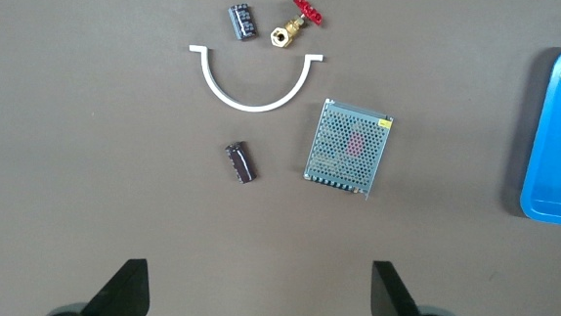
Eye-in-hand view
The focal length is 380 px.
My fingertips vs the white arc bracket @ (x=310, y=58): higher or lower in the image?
lower

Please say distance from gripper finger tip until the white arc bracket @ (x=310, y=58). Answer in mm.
432 millimeters

